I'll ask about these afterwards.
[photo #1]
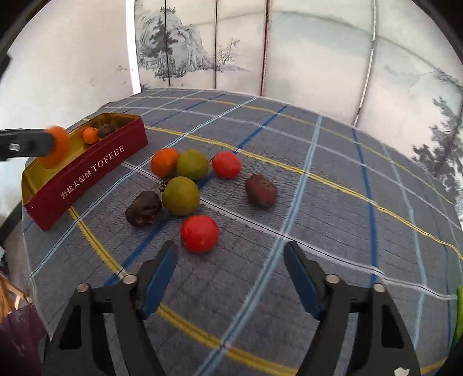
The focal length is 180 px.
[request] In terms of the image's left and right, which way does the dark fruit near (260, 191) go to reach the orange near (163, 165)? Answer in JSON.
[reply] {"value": "left"}
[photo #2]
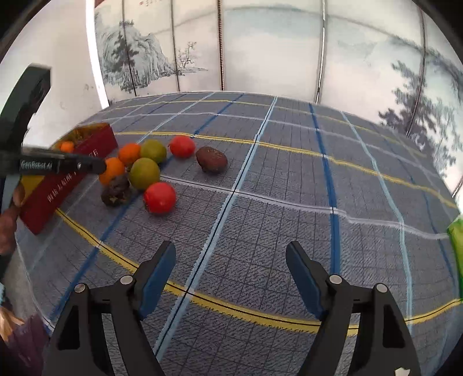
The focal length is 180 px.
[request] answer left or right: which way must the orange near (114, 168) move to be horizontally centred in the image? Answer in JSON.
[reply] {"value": "right"}
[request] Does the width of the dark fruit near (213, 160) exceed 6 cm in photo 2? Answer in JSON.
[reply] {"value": false}
